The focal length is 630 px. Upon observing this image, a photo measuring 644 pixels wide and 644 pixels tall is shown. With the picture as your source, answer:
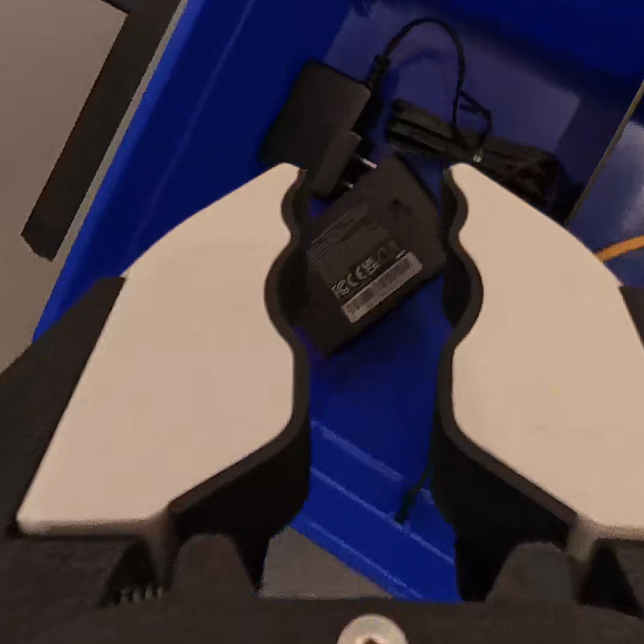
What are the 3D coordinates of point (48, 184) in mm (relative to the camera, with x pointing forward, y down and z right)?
(351, -79, -146)

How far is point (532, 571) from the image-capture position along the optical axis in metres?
0.062

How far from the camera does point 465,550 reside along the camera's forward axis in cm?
24.2

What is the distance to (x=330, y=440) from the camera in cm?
26.6

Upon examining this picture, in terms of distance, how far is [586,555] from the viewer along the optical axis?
0.066 meters

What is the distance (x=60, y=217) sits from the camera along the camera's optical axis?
0.352 meters

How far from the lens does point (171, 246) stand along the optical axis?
103 mm

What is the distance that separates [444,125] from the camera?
26.8 centimetres

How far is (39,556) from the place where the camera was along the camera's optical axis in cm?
6.7

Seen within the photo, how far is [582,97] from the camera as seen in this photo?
0.846ft
